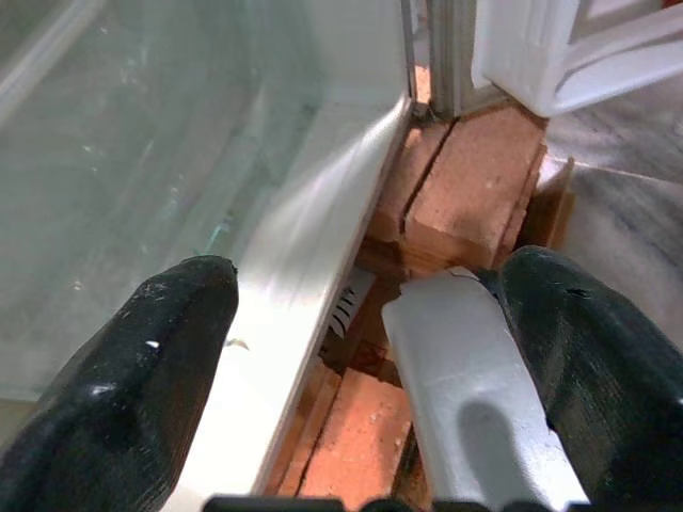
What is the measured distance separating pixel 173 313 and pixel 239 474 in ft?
0.918

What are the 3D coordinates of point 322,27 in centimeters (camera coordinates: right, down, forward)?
(-1.8, -19.8, 37.8)

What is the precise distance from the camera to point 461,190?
43.7cm

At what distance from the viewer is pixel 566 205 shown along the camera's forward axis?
618 mm

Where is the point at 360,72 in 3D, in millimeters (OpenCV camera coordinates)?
(16, -173, 412)

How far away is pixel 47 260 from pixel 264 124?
20.3 cm

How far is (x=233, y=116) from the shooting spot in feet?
1.107

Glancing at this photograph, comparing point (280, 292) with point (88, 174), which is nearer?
point (88, 174)

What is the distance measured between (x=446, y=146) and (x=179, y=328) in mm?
431

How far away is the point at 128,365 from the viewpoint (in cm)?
6.0

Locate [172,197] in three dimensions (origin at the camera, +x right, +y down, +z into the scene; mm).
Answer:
(-120, -40, 305)

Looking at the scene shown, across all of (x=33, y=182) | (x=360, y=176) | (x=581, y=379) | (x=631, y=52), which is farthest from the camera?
(x=360, y=176)

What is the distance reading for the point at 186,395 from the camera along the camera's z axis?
0.240ft

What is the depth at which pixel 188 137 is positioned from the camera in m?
0.302

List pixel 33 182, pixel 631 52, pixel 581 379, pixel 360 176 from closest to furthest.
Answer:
pixel 581 379, pixel 33 182, pixel 631 52, pixel 360 176

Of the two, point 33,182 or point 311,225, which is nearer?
point 33,182

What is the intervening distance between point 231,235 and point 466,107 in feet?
0.869

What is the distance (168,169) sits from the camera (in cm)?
29.4

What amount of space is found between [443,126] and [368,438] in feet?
1.123

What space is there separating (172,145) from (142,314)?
0.252 metres

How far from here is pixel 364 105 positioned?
0.431 meters

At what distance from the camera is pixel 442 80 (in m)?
0.412

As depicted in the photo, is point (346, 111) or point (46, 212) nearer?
point (46, 212)
